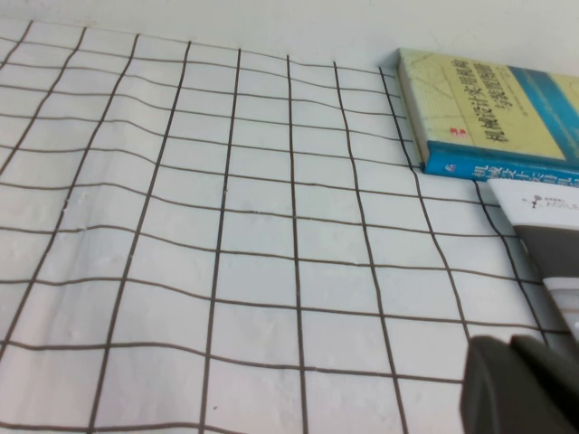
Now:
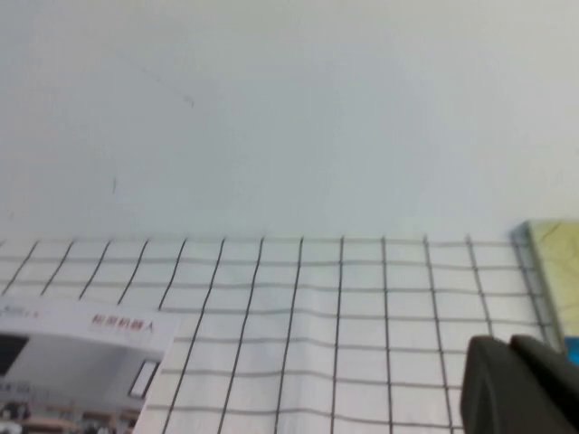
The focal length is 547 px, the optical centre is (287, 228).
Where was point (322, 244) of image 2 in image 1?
[164, 42]
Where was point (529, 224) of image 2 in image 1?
[400, 51]
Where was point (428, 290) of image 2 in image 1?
[285, 99]
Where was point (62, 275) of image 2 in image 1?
out of view
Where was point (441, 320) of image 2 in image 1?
[296, 125]
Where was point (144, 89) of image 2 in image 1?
out of view
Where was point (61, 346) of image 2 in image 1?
out of view
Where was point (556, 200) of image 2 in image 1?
[431, 24]
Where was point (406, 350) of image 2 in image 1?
[253, 146]
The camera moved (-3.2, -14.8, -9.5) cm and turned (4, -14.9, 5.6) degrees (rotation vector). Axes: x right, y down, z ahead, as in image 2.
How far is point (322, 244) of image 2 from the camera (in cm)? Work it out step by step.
Match in image 1: (164, 42)
Lens distortion: small
With the camera's turn undone = (164, 42) rotated by (-4, 14.9, -5.6) degrees = (294, 94)
Disparity in y = 94 - 244 = -150 px
Pixels from centre = 94 - 228 = -134 px
Depth = (focal length * move down - pixels from centre * move ahead) / disparity = (547 * (-14.8) - (-134) * (-9.5)) / (-150) = (-8095.6 - 1273) / (-150) = -9368.6 / (-150) = 62.5 cm
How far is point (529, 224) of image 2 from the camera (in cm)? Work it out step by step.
Match in image 1: (400, 51)
Lens distortion: small
With the camera's turn undone = (400, 51) rotated by (-4, 14.9, -5.6) degrees = (538, 61)
Disparity in y = 61 - 224 = -163 px
Pixels from centre = 61 - 228 = -167 px
Depth = (focal length * move down - pixels from centre * move ahead) / disparity = (547 * (-14.8) - (-167) * (-9.5)) / (-163) = (-8095.6 - 1586.5) / (-163) = -9682.1 / (-163) = 59.4 cm
